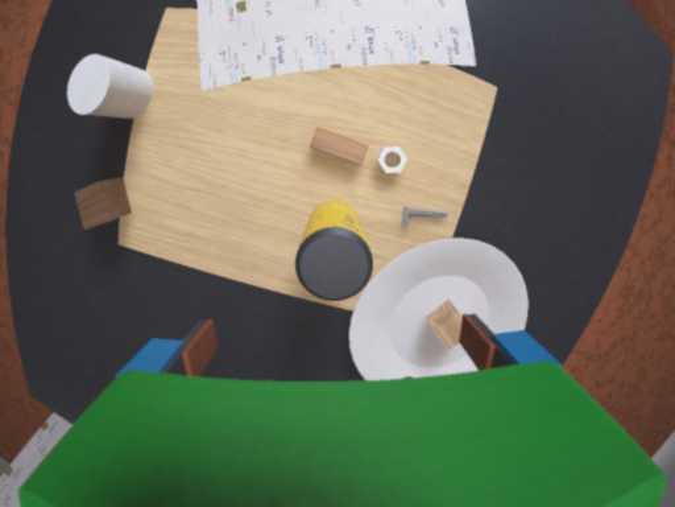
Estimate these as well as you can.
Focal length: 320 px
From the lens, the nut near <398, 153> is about 30.7 centimetres away.
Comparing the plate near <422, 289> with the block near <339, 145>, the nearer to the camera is the block.
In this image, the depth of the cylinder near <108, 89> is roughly 21.8 centimetres.
